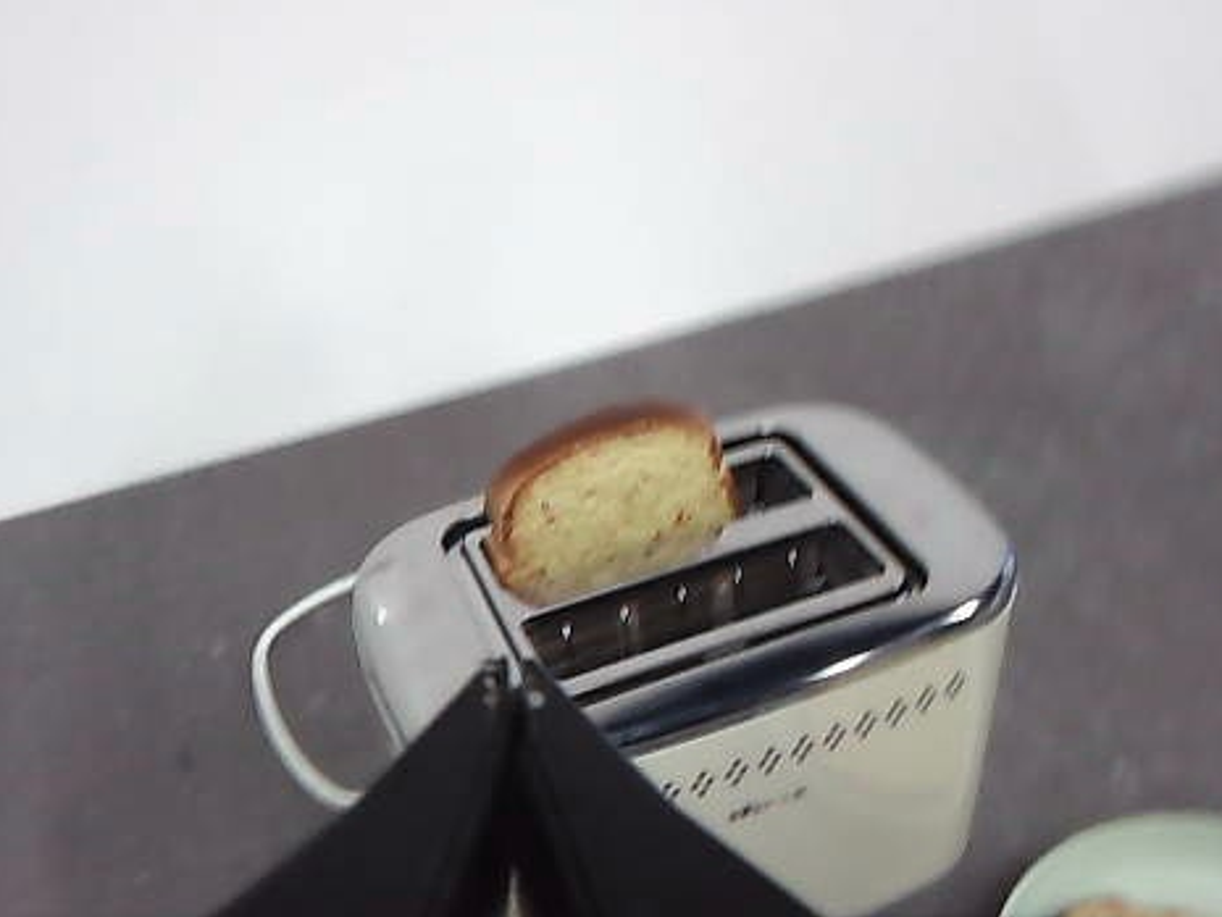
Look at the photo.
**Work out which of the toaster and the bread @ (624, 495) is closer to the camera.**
The toaster is the nearer one.

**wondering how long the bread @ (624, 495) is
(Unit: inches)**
Approximately 4.0 in.

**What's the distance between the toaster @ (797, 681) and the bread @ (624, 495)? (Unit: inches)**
About 4.2 in.

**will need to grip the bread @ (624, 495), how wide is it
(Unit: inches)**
My estimate is 2.7 in.

